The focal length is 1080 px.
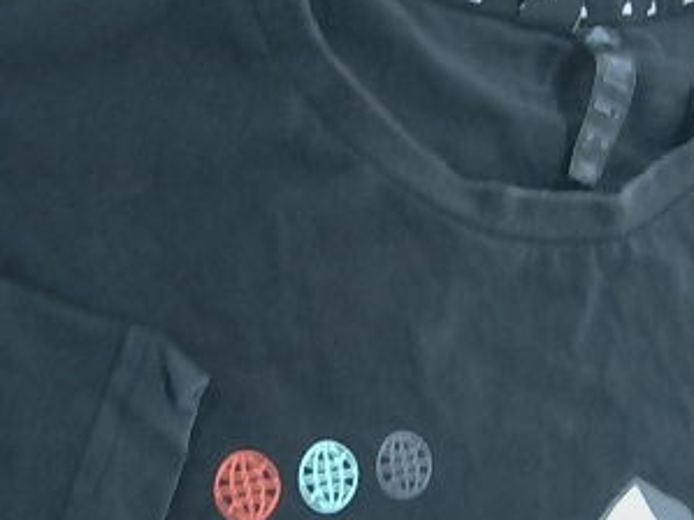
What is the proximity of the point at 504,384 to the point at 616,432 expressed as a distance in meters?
0.04

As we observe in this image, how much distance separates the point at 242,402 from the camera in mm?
281

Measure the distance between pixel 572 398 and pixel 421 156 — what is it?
8.7cm

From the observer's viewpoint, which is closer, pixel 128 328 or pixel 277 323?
pixel 128 328

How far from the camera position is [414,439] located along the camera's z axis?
0.30 meters

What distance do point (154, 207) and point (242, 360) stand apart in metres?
0.05

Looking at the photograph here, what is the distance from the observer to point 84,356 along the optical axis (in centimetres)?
26.4

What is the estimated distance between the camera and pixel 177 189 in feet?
0.93

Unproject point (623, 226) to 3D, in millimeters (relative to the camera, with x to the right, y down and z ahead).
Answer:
(90, -11, 347)

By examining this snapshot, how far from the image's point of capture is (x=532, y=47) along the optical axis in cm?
35.3

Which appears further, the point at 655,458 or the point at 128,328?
the point at 655,458

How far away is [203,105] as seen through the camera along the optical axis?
0.29 m

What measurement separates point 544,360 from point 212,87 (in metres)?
0.13

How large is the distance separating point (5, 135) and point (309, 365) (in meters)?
0.10

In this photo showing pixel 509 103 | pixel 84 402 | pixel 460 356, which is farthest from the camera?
pixel 509 103

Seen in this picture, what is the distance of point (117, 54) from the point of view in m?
0.28

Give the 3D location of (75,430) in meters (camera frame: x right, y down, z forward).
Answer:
(-0.064, 0.041, 0.259)

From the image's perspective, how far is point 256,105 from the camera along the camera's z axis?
0.30m

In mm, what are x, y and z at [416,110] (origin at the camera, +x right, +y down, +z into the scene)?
(21, -45, 324)

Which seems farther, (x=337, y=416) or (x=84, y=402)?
(x=337, y=416)

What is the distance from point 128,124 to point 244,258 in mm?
46

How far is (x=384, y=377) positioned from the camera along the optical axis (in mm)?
300

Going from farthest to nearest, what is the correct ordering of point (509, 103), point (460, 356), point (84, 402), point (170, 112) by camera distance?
point (509, 103)
point (460, 356)
point (170, 112)
point (84, 402)
